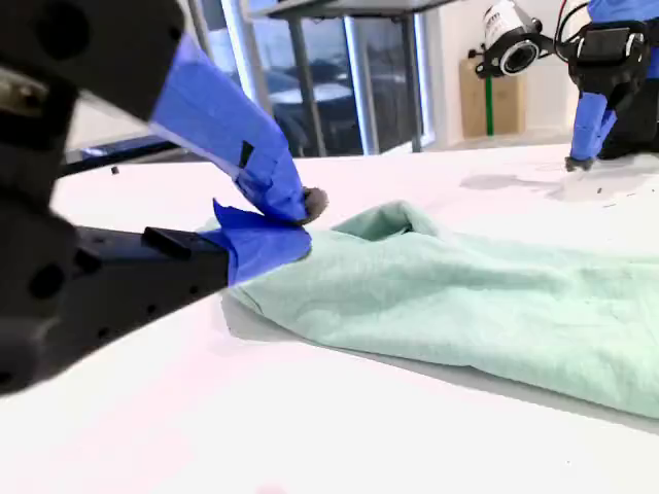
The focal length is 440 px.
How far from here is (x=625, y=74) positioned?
13.67 inches
